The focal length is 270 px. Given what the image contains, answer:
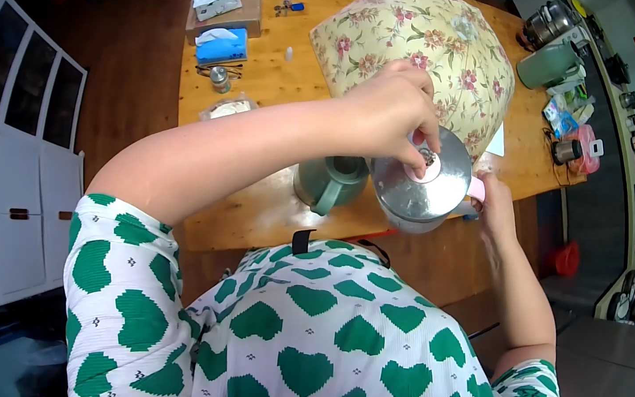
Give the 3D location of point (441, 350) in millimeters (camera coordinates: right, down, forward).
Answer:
(120, 155, 223)

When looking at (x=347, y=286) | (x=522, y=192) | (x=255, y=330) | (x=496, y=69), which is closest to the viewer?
(x=255, y=330)

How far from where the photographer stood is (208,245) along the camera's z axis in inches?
25.92

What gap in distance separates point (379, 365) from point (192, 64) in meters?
0.83

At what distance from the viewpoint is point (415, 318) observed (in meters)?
0.26

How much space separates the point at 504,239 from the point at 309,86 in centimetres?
62.0

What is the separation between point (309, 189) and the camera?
492mm

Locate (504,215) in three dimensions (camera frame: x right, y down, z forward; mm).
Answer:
(267, 28, 325)

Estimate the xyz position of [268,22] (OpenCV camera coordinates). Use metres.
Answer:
(-0.165, -0.553, 0.727)

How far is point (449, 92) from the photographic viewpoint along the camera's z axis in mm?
567

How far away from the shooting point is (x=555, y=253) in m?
1.65

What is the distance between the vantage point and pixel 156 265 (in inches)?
7.74

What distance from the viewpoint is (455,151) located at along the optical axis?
1.075 ft

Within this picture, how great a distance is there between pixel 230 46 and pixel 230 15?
4.24 inches

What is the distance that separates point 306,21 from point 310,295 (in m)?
0.82

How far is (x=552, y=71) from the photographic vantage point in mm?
750

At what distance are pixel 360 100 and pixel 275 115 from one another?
0.08m

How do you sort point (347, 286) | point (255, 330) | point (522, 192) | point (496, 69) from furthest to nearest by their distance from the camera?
point (522, 192)
point (496, 69)
point (347, 286)
point (255, 330)

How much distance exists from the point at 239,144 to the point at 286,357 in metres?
0.18

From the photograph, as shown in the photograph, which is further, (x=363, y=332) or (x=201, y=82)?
(x=201, y=82)

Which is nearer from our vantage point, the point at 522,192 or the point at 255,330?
the point at 255,330

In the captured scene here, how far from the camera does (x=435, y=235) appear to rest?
1.54 meters
